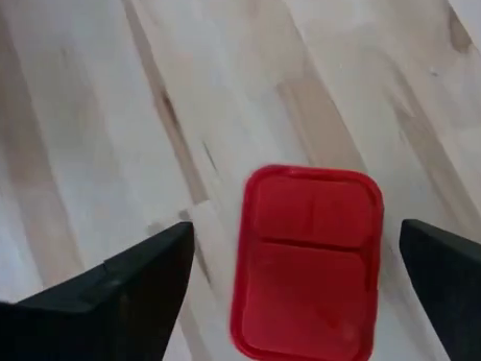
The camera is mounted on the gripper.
To bring the jaws onto the red lid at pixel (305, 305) vertically in the wrist view, the gripper should travel 2.2 cm down.
The lateral move that lines the hand up with the red lid is 0.4 cm right.
